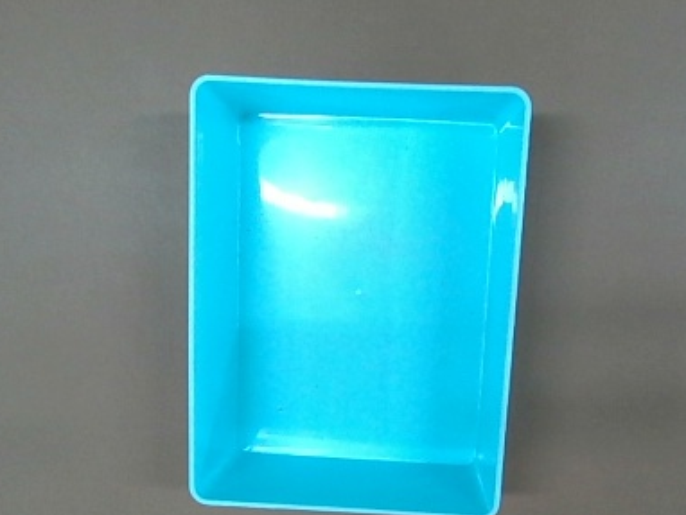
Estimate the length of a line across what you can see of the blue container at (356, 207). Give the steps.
Real span ≈ 32.4 cm
Opposite edges: (345, 510), (362, 84)
Span in pixels = sqrt((362 - 345)^2 + (510 - 84)^2) = 426 px
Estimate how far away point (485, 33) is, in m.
0.575
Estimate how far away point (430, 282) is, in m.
0.611
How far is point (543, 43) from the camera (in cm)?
57.6
